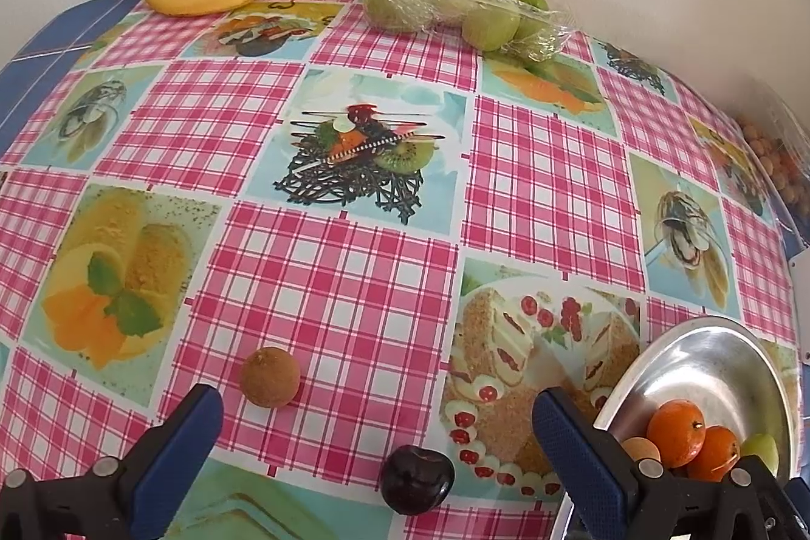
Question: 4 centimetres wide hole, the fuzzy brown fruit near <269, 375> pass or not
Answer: Yes.

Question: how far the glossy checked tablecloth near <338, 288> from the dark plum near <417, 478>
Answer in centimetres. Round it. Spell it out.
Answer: Nine centimetres.

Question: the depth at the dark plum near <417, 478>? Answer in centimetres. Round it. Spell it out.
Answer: Thirteen centimetres.

